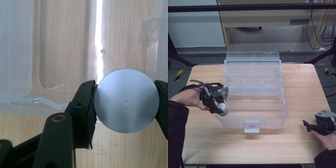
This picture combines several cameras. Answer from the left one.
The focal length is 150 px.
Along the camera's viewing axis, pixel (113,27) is 23.2 cm out.
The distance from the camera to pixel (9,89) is 29.0 cm.
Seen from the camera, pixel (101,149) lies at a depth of 25.5 cm.
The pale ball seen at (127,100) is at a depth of 8.7 cm.
